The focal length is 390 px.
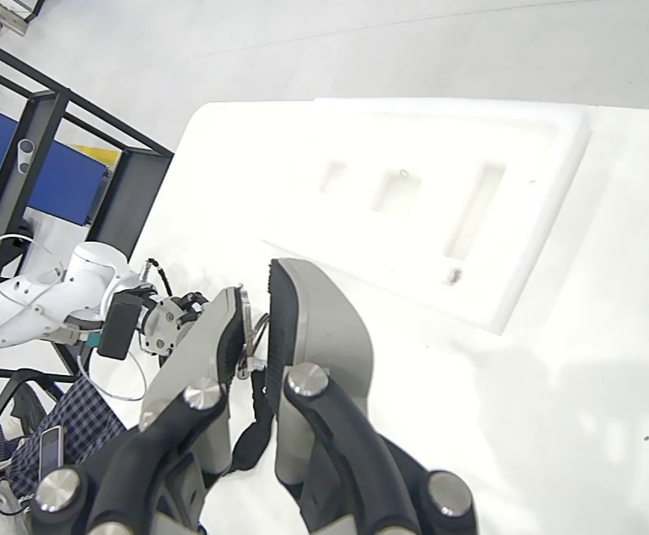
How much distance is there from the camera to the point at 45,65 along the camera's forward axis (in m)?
3.82

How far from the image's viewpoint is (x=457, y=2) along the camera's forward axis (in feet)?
4.09

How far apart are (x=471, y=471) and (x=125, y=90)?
112.02 inches

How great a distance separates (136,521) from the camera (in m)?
0.06

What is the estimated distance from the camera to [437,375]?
0.39 m

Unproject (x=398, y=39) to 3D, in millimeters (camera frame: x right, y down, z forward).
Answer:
(238, -750, 1328)

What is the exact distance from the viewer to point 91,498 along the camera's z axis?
0.06 metres

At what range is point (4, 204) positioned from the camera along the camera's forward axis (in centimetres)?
98.3

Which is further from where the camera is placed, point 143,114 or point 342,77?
point 143,114

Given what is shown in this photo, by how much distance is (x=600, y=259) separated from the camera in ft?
1.14

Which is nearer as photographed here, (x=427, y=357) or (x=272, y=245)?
(x=427, y=357)

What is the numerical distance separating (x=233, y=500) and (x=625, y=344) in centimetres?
44.4

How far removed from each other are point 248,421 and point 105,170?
7.268ft

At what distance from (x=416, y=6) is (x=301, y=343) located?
5.049 ft

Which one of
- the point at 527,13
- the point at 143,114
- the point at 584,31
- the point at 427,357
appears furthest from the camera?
the point at 143,114

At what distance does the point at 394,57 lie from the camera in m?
1.31

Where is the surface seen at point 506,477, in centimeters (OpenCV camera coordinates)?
(15.4, 17.9, 33.3)

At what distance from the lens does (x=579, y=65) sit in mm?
1004

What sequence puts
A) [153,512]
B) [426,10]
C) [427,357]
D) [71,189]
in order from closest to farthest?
1. [153,512]
2. [427,357]
3. [426,10]
4. [71,189]

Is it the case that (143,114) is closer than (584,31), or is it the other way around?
(584,31)

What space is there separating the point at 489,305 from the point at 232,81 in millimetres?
1765

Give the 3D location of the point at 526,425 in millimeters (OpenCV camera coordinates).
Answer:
(171, 135, 338)

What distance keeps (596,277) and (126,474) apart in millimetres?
387
